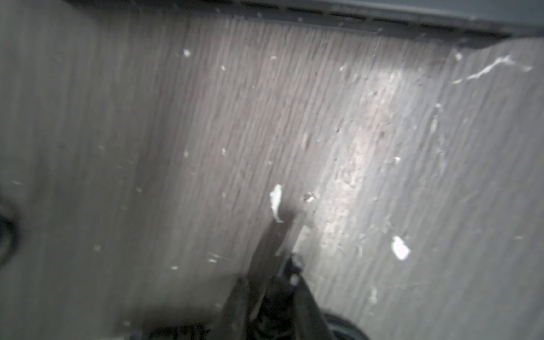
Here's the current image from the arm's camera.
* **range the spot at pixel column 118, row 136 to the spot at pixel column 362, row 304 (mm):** 130
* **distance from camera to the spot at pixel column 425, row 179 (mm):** 94
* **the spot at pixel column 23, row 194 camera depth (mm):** 85
